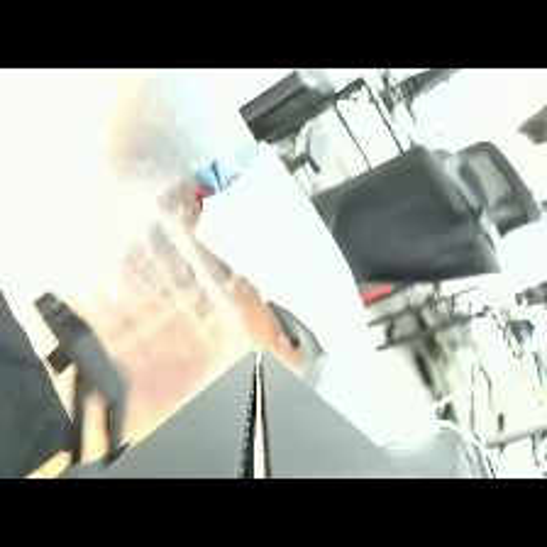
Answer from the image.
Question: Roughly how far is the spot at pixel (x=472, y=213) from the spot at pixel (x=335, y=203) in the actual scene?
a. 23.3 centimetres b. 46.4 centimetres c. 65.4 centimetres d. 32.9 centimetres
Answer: d

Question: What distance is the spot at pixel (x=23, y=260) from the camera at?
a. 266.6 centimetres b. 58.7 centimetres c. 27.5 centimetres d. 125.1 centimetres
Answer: b

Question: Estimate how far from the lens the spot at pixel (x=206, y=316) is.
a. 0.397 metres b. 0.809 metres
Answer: b

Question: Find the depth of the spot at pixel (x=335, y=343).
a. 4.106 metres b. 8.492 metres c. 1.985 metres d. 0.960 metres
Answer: d

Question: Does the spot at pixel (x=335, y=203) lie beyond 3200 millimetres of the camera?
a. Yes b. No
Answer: b

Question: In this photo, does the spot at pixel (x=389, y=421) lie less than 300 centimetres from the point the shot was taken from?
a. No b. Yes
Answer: b

